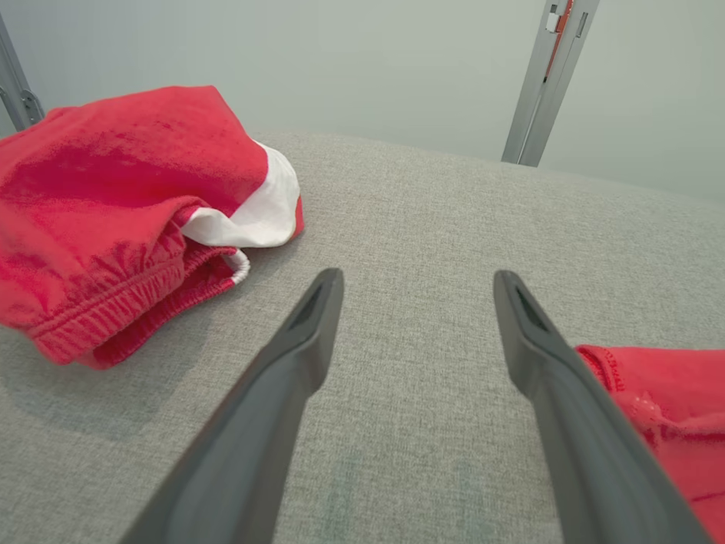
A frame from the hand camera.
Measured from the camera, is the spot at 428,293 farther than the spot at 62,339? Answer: yes
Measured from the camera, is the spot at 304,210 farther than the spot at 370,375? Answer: yes
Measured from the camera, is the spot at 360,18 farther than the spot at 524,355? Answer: yes
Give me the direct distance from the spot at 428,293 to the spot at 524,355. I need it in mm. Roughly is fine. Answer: approx. 145mm
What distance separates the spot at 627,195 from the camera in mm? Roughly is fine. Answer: approx. 347mm
